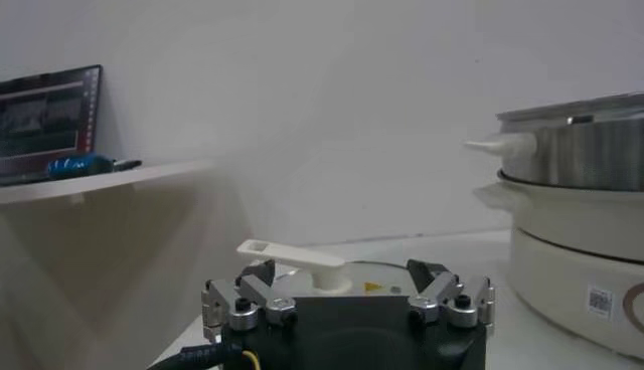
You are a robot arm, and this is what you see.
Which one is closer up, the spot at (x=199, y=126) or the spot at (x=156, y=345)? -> spot at (x=199, y=126)
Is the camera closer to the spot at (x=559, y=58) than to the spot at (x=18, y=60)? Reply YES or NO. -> YES
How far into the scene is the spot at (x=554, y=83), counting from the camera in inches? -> 23.2
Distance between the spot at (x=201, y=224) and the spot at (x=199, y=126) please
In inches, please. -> 8.5
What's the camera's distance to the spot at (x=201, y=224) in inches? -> 28.9
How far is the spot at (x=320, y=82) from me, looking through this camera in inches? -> 25.4
